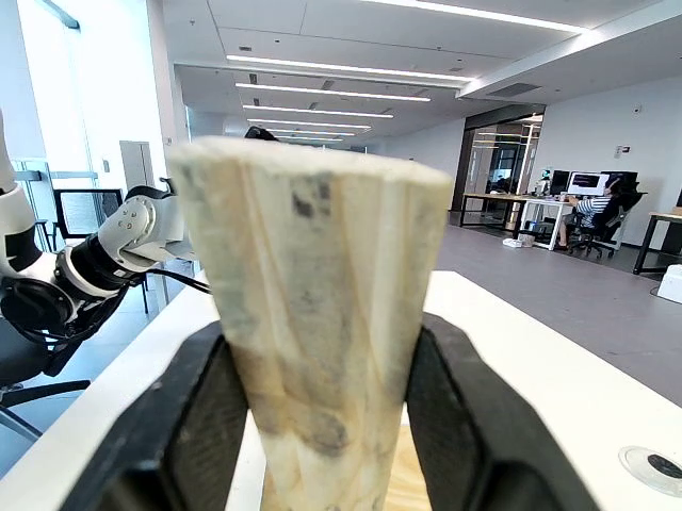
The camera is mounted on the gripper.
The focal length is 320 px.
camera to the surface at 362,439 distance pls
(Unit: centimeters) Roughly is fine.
~8 cm
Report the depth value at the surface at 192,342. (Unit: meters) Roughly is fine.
~0.07 m
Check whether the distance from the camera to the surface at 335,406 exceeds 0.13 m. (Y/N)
N
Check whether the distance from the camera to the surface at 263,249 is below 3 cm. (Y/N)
N
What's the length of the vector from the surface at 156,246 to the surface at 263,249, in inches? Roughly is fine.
~12 in
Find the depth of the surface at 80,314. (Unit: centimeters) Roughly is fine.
~36 cm
